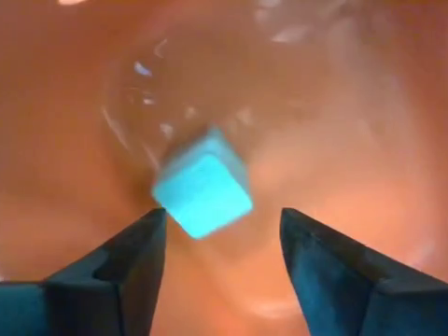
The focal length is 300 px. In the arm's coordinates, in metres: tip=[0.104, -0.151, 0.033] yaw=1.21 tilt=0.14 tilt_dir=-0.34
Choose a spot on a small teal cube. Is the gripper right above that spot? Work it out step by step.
Small teal cube: at (203, 192)
Where the gripper would land: (223, 200)
Offset right in the picture ≈ -0.009 m
Offset up in the picture ≈ 0.003 m
Picture right, in the arm's axes = (cos(yaw), sin(yaw)) = (cos(1.21), sin(1.21)) = (0.353, 0.936)
Picture up, in the arm's axes = (-sin(yaw), cos(yaw)) = (-0.936, 0.353)
Move = offset right · picture right + offset up · picture up = -0.009 · (0.353, 0.936) + 0.003 · (-0.936, 0.353) = (-0.006, -0.007) m
Target = tip + move = (0.104, -0.151) + (-0.006, -0.007) = (0.098, -0.158) m
Length of the move = √((-0.006)² + (-0.007)²) = 0.009 m
Lined up (within 0.02 m)? 0.009 < 0.02, so yes
